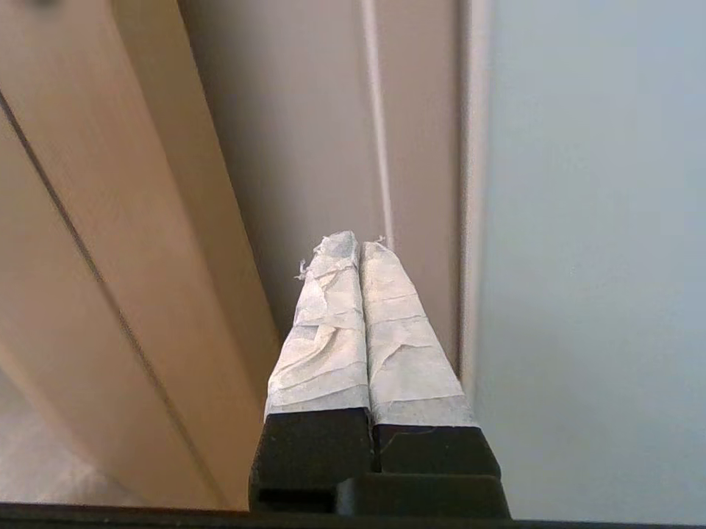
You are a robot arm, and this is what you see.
> Which object has the greater depth, the spot at 669,369 or the spot at 594,137?
The spot at 669,369
> Find the depth of the spot at 560,339. In cm, please.
39.5 centimetres
> For this image, determine the depth of the spot at 554,247. In cm, please.
35.7 centimetres
> Find the depth of the beige wardrobe side post @ 418,162. In cm, please.
37.1 centimetres
> If I drew a straight line from the beige wardrobe side post @ 418,162 to the spot at 560,339, how long would it be, in cm?
18.2 centimetres
> From where this photo was taken, how far away is the spot at 543,236, in cm?
35.8 centimetres
> For the log: distance between the spot at 594,137 and the spot at 554,247, in cm?
8.5 centimetres
> I'd like the distance from the camera to the spot at 682,370. In cm, please.
35.6 centimetres
